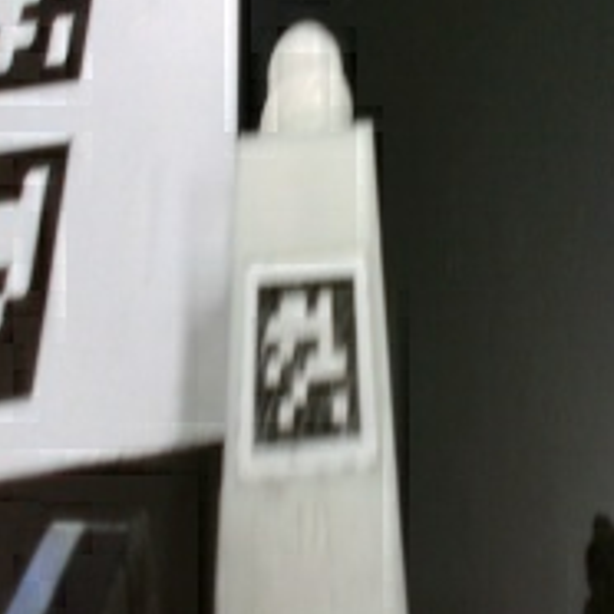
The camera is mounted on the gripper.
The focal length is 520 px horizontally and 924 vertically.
Is the spot at (477, 589) less than 10 inches from the camera? Format: JSON

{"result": true}

Is the spot at (585, 427) less than 7 inches from the camera? Format: JSON

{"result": true}

Is the spot at (123, 288) less than 4.1 inches from the camera? Format: JSON

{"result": false}

Is the spot at (1, 318) less than 3 inches from the camera? Format: JSON

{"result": false}

Is the spot at (566, 4) less than 3 inches from the camera? Format: JSON

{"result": false}

Is the spot at (447, 259) less than 14 inches from the camera? Format: JSON

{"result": true}

How far off is the spot at (199, 8) from whoever took this picture (inches)? Format: JSON

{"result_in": 6.9}

How far are the spot at (566, 4) and the spot at (585, 427) from each other (inches)? Format: JSON

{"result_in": 3.4}

